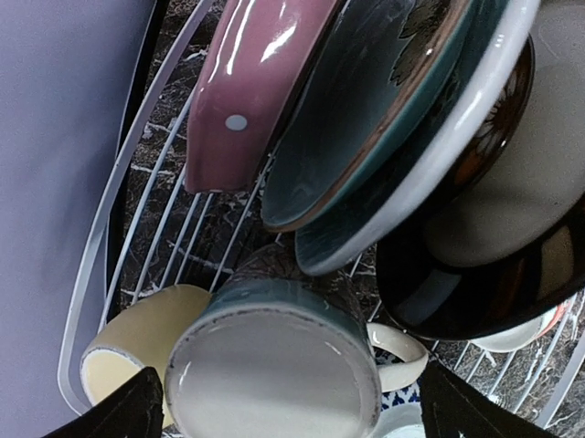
Using a depth slice that isolates whichever of the upturned cream mug near 274,375 and the yellow mug near 137,342 is nearer, would the slice contain the yellow mug near 137,342?
no
Which appears later when sweeping across the photo from right to left, the yellow mug near 137,342 or the upturned cream mug near 274,375?
the yellow mug
Suppose a robot must pull the black plate near 487,268, not push it, so it ends up further off-centre in the image. Which side of the black plate near 487,268 should the gripper hold, right or left?
right
Which side of the black plate near 487,268 would you tap to send it away from the middle of the picture, right or left?
left
A puck slides from the yellow mug near 137,342 horizontally toward the left border of the image. Will it go over the image's central vertical line?
no
